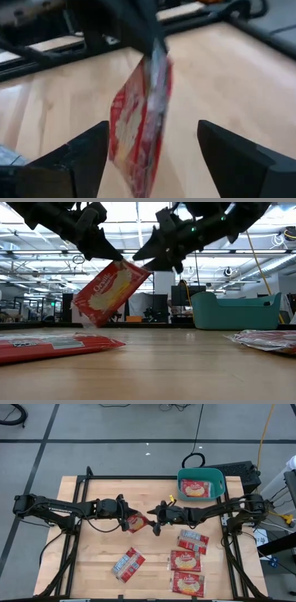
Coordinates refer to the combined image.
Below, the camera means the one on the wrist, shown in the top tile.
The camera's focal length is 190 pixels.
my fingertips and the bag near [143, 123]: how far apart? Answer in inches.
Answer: 0.3 inches
